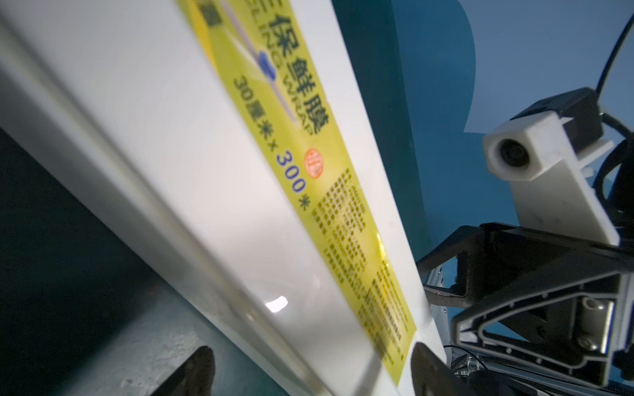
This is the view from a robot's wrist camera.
Depth of pixel (497, 47) from the viewer? Use millimetres. No need to be exact. Spell it out.
=> Three hundred sixty millimetres.
I'd like the distance from the camera to pixel (257, 38). Use millimetres. No need to be exact. Spell it out.
=> Fifty-eight millimetres.
What's the distance between pixel (253, 246) and pixel (497, 47)? Use millimetres. No need to be exact. Spell it out.
=> Four hundred sixty-four millimetres.
How far is it from pixel (539, 47) over to pixel (127, 314)? Use millimetres. No need to be exact. Spell it out.
=> Five hundred twenty-five millimetres.
Judging by depth only, is pixel (59, 267) nearer to the viewer than pixel (539, 47)? Answer yes or no.
=> Yes.
Estimate depth: pixel (547, 235). Use millimetres. No need to be exact. Spell it out.
=> One hundred fifty-three millimetres.
What's the camera depth reading for pixel (127, 314)? Use millimetres. No need to be exact. Spell it out.
=> One hundred millimetres.
What's the range from the camera to pixel (253, 246)? Use millimetres. No need to be exact. Spell it out.
=> Sixty millimetres.
